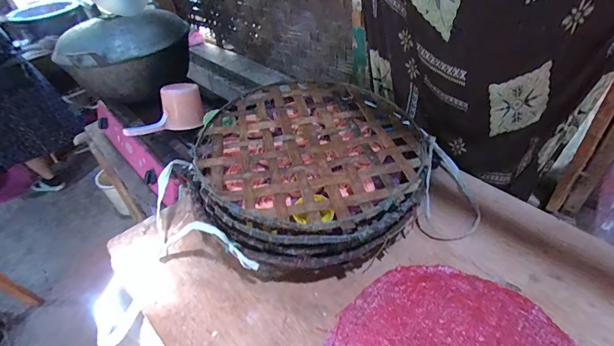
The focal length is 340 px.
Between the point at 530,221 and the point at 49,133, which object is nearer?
the point at 530,221

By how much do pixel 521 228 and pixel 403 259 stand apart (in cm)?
22.6

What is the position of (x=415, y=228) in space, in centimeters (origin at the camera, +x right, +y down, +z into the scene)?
(19.9, 10.2, 62.7)

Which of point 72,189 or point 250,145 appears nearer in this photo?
point 250,145

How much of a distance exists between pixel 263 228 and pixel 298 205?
6.4cm

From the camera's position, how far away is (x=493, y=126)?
643 mm

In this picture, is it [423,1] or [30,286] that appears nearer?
[423,1]

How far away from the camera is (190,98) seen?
103.1 centimetres

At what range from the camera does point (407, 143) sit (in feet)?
1.959

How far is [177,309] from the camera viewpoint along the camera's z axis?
56.1 centimetres

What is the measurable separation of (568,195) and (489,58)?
0.332m

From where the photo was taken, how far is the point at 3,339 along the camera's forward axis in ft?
4.986

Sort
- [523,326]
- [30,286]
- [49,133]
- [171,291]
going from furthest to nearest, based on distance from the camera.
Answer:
[49,133], [30,286], [171,291], [523,326]

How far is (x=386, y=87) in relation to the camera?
2.539ft

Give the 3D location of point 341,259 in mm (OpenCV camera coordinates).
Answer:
(53, 132, 523)

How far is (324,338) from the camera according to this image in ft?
1.677

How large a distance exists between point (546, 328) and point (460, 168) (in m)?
0.340

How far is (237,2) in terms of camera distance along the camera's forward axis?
1124 mm

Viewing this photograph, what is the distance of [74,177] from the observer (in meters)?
2.239

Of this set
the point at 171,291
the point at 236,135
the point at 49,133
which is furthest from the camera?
the point at 49,133

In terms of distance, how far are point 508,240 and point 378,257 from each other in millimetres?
233

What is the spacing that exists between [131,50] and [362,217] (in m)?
0.927

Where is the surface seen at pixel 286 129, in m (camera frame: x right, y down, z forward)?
(-0.039, -0.083, 0.651)
